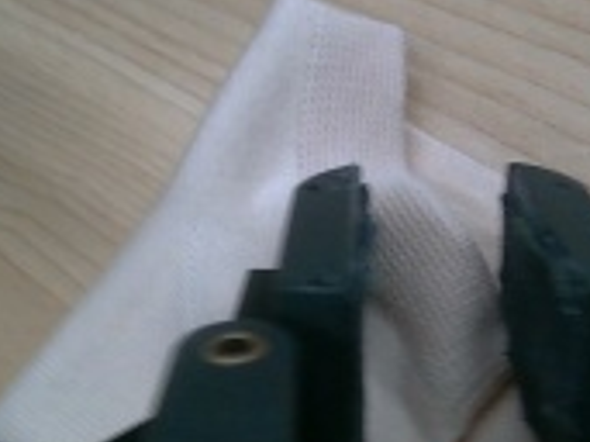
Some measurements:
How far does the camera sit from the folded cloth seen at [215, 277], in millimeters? 100
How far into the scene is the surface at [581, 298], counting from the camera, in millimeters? 68
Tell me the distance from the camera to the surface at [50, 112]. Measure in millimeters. 156
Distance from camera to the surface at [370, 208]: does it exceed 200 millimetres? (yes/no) no
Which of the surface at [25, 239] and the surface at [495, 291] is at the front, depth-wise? surface at [495, 291]
